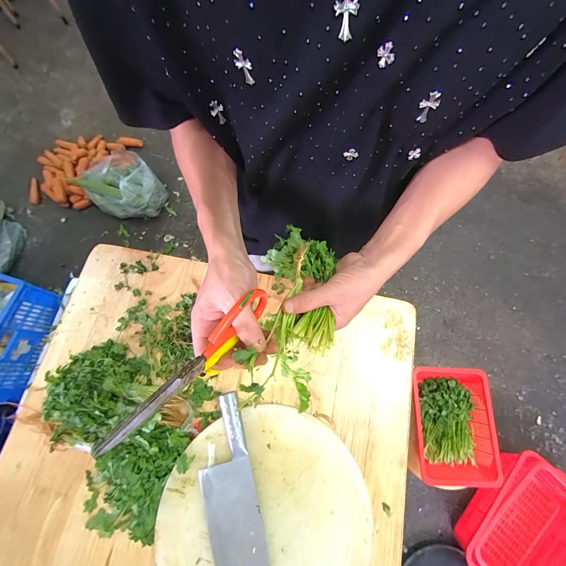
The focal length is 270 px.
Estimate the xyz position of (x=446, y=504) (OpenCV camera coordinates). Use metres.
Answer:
(0.700, 0.952, 1.094)

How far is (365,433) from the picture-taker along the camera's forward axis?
0.528 m

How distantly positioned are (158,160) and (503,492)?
86.79 inches

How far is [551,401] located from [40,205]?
2838 millimetres

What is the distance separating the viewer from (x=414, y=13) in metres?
0.185

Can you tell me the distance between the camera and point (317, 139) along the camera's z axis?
307 mm

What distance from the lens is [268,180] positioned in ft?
1.184

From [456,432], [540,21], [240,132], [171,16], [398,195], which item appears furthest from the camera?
[456,432]

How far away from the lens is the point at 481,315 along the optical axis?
1369 millimetres

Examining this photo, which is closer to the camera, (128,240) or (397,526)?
(397,526)

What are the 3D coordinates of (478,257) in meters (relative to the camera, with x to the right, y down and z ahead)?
(1.100, -0.141, 1.468)

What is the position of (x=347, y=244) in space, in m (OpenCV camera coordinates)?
(0.098, -0.058, 0.403)

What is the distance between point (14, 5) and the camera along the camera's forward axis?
1685 millimetres

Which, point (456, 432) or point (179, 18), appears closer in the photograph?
point (179, 18)

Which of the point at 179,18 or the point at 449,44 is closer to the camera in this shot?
the point at 449,44

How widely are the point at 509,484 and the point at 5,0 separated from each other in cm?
358.7

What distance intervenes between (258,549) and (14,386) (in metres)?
1.169

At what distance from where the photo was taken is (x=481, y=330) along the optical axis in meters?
1.344

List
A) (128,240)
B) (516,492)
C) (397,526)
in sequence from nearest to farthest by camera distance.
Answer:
(397,526)
(516,492)
(128,240)

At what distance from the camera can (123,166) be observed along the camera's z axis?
1452 millimetres

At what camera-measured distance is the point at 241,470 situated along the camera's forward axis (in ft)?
1.523

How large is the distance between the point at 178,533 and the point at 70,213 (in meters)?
1.686

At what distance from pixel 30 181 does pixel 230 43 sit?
191.3 cm
